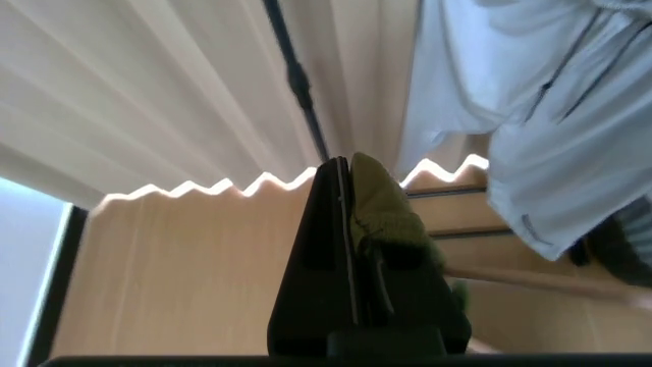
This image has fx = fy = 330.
In the real scene, the surface at (562,246) and the surface at (379,114) are separated by fifty-six centimetres, point to point.
The surface at (210,149) lies at roughly one hundred ten centimetres from the camera.
The depth at the surface at (645,162) is forty-seven centimetres.
Measured from the camera, the surface at (409,180) is one hundred twenty-eight centimetres away.
Measured in 3D, the distance from the surface at (645,162) to the surface at (628,18) is twenty-two centimetres.
In the comparison between the surface at (194,289) and the surface at (379,114), the closer to the camera is the surface at (379,114).
The z-distance from the camera to the surface at (628,18) is thirty-seven centimetres.
The direct distance between the surface at (409,180) and the surface at (194,289) works out to ninety-five centimetres.
